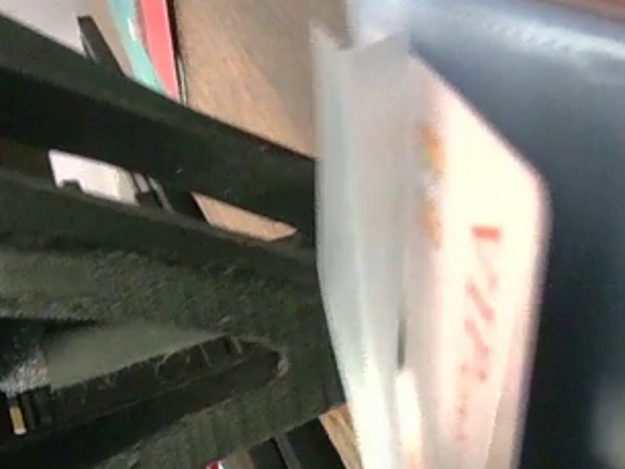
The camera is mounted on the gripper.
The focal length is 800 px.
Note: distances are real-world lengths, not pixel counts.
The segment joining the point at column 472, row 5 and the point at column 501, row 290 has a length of 32 millimetres.
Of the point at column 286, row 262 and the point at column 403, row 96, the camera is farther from the point at column 286, row 262.
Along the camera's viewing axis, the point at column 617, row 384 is 73 millimetres out.
